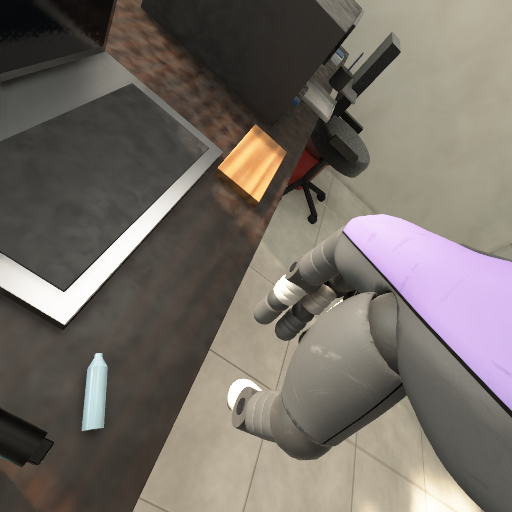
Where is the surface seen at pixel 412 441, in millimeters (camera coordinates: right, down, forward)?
(1021, 1210, 1990)

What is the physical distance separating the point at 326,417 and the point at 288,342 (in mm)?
1774

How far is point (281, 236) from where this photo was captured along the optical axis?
2.228 meters

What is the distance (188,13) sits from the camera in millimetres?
887

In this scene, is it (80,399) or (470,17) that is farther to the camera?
(470,17)

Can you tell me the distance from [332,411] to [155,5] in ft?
3.850

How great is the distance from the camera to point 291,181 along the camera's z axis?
2.575 m

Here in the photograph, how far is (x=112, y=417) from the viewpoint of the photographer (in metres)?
0.399

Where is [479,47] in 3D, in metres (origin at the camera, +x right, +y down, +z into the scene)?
(1.648, -1.538, 2.250)

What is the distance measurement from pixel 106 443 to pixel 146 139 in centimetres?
54.3

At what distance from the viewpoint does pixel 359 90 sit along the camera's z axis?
72.03 inches

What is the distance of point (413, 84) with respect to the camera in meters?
2.518

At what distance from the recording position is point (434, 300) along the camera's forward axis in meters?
0.065

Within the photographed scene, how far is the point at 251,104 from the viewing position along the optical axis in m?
1.002

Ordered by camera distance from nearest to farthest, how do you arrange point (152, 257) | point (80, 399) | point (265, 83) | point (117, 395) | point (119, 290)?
1. point (80, 399)
2. point (117, 395)
3. point (119, 290)
4. point (152, 257)
5. point (265, 83)

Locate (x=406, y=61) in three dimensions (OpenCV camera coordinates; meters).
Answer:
(1.200, -1.551, 2.434)

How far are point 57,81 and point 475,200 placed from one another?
136.90 inches

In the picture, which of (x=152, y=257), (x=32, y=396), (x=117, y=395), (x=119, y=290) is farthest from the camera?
(x=152, y=257)

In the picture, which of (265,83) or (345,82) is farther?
(345,82)

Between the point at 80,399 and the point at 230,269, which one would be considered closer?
the point at 80,399

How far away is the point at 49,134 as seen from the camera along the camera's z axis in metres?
0.512

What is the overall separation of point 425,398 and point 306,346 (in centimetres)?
3.4

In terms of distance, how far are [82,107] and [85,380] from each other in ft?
1.614
